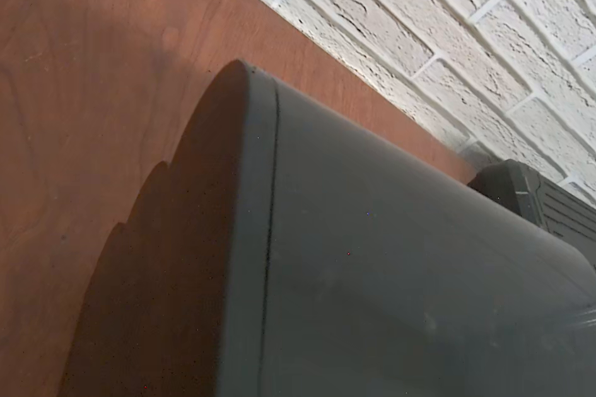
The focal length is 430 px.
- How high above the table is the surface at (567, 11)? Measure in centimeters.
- 18.6 cm
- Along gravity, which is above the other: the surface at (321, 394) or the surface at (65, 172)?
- The surface at (321, 394)
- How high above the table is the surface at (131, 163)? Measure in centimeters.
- 0.0 cm
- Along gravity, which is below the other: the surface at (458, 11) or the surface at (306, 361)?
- The surface at (458, 11)
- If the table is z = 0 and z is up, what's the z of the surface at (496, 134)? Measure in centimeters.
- 3.9 cm
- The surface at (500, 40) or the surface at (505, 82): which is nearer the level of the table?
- The surface at (505, 82)
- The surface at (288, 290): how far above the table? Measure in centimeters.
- 17.9 cm
